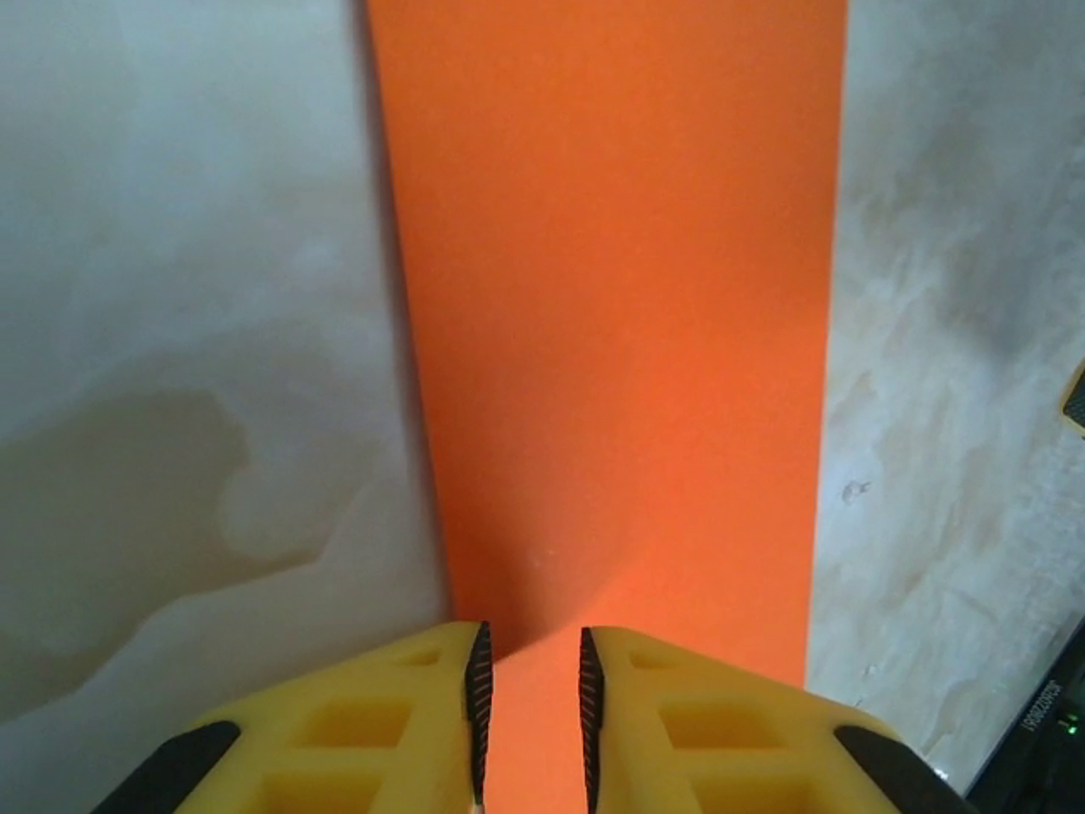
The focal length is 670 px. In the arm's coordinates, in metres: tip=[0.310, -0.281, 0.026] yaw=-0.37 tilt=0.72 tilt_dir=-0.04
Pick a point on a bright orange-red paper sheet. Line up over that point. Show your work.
Bright orange-red paper sheet: at (616, 168)
Spot straight below the gripper: (498, 629)
Gap right in the image ≈ 0.020 m
Gap up in the image ≈ 0.068 m
Image right, in the arm's axes = (cos(yaw), sin(yaw)) = (cos(-0.37), sin(-0.37)) = (0.932, -0.362)
Image up, in the arm's axes = (-sin(yaw), cos(yaw)) = (0.362, 0.932)
Move = gap right × image right + gap up × image up = 0.020 × (0.932, -0.362) + 0.068 × (0.362, 0.932) = (0.043, 0.056) m
Goal = tip + move = (0.310, -0.281) + (0.043, 0.056) = (0.353, -0.225) m
Length of the move = √(0.043² + 0.056²) = 0.071 m
Lined up before moving (within 0.02 m)? 0.071 ≥ 0.02, so no
